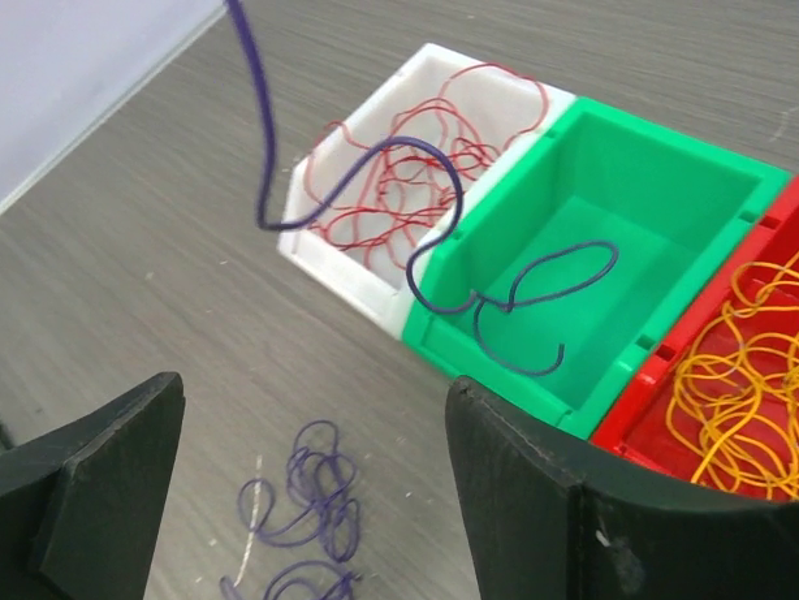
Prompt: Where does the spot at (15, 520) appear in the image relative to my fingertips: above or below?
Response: Below

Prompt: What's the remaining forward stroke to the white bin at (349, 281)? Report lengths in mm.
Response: 179 mm

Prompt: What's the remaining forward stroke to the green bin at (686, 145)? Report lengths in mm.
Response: 188 mm

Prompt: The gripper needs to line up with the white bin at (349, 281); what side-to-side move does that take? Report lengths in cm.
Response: Right 2.2 cm

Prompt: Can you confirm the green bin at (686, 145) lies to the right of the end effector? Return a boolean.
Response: True

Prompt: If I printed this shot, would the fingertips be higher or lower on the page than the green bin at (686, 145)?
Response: Lower

